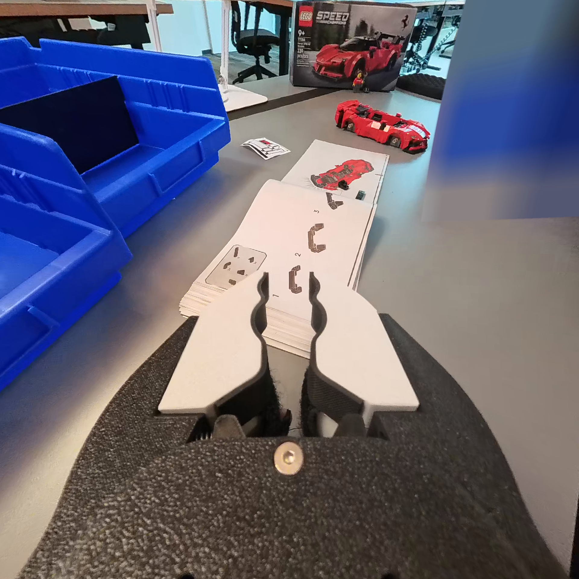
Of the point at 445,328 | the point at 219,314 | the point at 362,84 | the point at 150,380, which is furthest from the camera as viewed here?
the point at 362,84

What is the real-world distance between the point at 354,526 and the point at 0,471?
0.19 metres

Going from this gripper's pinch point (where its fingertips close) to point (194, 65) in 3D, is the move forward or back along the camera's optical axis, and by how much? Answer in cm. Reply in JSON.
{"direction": "forward", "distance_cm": 11.9}

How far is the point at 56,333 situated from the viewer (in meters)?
0.16

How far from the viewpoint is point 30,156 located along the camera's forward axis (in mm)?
136

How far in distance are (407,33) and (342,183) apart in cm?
53.0

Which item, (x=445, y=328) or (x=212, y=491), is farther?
(x=445, y=328)

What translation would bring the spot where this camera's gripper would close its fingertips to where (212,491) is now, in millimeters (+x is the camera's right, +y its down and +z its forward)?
(-14, 46, -99)

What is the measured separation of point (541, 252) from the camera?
0.852 feet

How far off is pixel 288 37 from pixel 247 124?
8.210ft

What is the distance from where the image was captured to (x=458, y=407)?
0.06 metres

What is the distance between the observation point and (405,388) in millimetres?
67

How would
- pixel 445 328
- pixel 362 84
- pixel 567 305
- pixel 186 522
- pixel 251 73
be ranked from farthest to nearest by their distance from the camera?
1. pixel 251 73
2. pixel 362 84
3. pixel 567 305
4. pixel 445 328
5. pixel 186 522

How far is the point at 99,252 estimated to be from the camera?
0.16 meters

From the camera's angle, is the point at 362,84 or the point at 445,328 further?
the point at 362,84

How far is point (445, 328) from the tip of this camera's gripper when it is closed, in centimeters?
14.1

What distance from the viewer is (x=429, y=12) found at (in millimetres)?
2910

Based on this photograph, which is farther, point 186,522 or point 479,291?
point 479,291

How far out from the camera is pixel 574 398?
16.4 cm

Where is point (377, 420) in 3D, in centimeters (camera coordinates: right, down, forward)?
(2.2, 3.3, 6.1)

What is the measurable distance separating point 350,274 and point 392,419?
0.17 meters

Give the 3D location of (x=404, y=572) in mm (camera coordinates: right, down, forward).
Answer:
(17, 43, 37)

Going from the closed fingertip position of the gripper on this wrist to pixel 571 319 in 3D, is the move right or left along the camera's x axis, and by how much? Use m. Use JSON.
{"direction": "right", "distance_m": 0.239}

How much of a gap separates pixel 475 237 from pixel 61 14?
5.637ft

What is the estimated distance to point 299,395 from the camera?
15.7 cm

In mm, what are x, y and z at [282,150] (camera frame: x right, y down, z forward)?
(-12, -219, 382)

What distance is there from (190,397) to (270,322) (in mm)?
122
